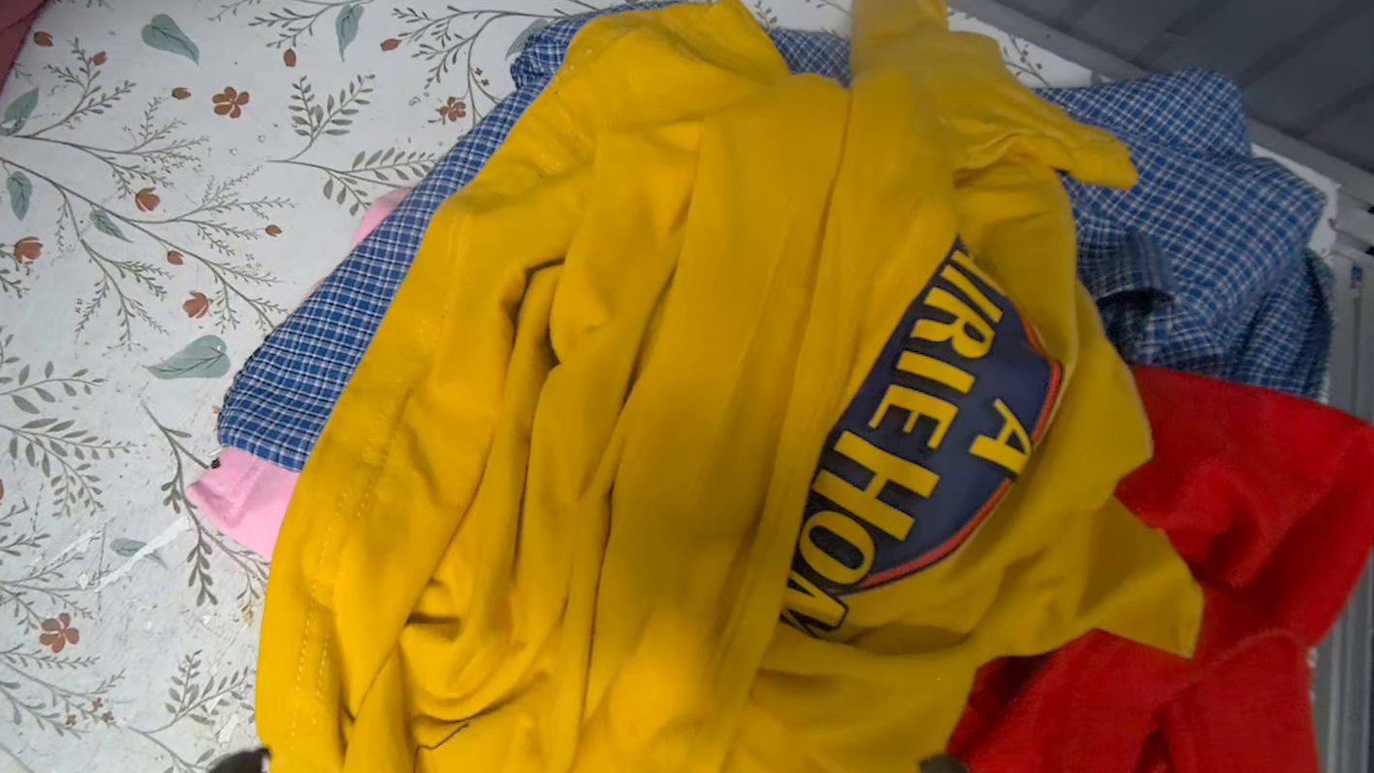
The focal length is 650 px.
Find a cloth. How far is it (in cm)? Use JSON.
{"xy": [694, 287], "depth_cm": 19.3}
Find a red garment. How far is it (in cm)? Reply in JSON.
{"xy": [1150, 754], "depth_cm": 22.7}
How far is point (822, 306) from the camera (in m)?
0.194
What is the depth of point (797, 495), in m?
0.186
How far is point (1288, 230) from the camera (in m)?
0.278
